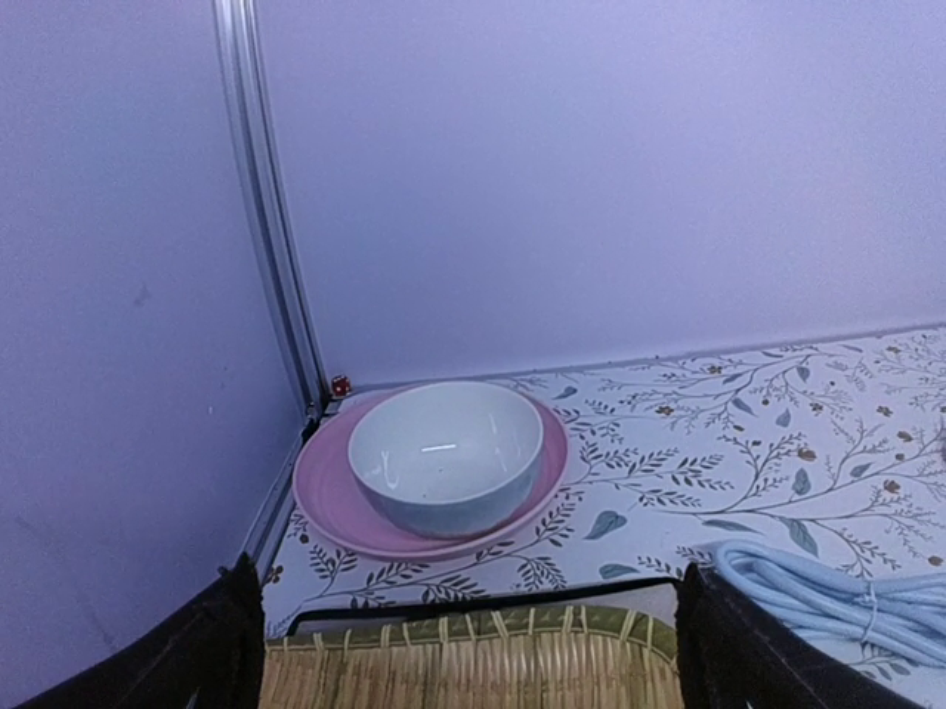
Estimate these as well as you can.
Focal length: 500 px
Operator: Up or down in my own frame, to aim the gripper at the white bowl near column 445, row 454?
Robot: Down.
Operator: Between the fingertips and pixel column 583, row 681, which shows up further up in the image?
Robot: The fingertips.
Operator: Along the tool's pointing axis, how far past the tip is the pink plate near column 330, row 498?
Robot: 18.4 cm.
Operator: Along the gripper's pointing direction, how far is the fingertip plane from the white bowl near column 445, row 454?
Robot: 20.2 cm.
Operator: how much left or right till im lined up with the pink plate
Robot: Left 9.4 cm.
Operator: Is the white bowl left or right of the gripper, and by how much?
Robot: Left 1.6 cm.
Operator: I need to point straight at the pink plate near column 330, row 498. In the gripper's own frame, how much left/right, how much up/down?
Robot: Left 9.4 cm; down 14.3 cm.
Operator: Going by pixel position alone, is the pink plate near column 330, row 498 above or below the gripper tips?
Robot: Above.
